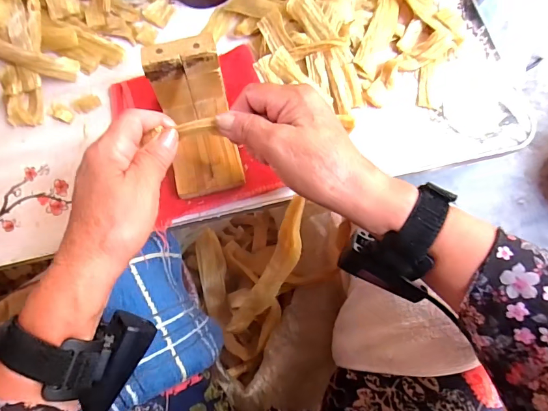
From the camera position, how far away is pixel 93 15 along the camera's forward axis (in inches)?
16.88

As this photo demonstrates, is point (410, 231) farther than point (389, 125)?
No

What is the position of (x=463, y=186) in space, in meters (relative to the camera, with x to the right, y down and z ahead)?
(0.430, -0.044, 0.903)

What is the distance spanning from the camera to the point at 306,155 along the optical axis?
25.1 cm

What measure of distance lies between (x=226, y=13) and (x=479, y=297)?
36.8 centimetres

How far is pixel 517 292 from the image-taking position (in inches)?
9.46

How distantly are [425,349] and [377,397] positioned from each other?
0.227 feet

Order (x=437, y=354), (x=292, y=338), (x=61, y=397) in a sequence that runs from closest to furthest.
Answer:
1. (x=61, y=397)
2. (x=437, y=354)
3. (x=292, y=338)

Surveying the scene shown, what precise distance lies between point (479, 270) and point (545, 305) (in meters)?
0.041

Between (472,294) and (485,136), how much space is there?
0.637 ft

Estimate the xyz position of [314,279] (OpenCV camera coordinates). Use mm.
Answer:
(56, 101, 542)

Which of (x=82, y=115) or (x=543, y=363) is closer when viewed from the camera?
(x=543, y=363)

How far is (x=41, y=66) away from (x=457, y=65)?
1.382 feet

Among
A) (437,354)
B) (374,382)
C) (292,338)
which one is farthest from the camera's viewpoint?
(292,338)

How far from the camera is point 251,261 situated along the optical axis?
58.8cm

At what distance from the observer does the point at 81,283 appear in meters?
0.238

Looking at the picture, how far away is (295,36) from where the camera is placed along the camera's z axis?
1.278 ft

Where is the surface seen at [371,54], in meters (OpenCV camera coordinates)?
(0.098, -0.151, 0.396)

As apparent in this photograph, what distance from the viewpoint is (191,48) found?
31.8cm

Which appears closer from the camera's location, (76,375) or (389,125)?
(76,375)

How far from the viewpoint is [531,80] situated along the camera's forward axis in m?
0.991

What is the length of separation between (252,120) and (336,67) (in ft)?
0.512

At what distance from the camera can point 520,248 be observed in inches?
9.82
